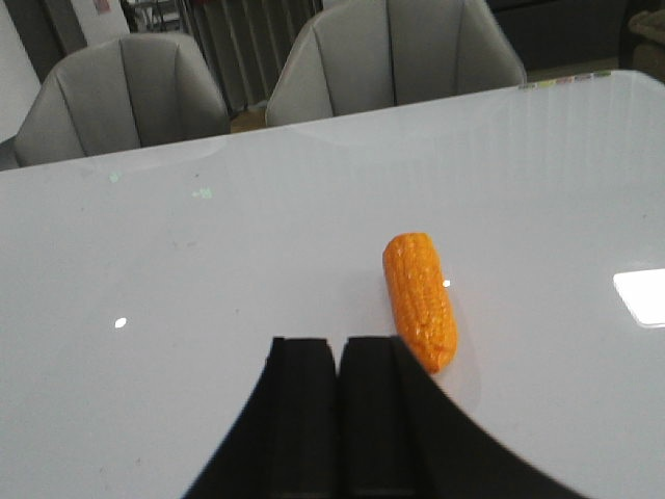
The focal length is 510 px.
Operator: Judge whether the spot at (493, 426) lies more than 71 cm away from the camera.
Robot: no
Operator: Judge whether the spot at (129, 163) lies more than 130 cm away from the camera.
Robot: no
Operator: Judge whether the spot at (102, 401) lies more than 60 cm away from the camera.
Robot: no
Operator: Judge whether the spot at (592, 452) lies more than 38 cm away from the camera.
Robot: no
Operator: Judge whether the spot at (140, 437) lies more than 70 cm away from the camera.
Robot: no
